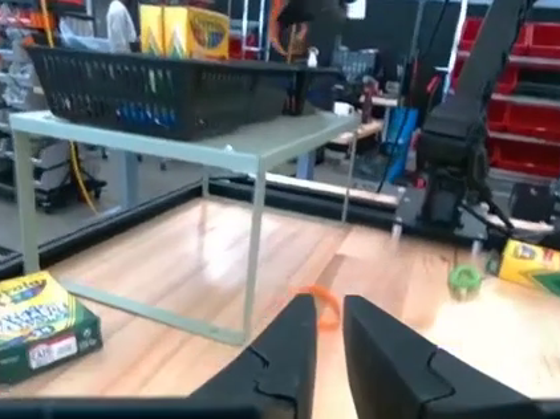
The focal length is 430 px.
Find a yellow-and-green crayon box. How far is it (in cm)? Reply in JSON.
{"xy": [195, 25], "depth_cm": 41.5}
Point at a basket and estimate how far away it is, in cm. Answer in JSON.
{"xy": [171, 98], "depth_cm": 29.0}
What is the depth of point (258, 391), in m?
0.061
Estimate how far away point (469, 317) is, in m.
0.417
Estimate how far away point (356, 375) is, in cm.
8.9
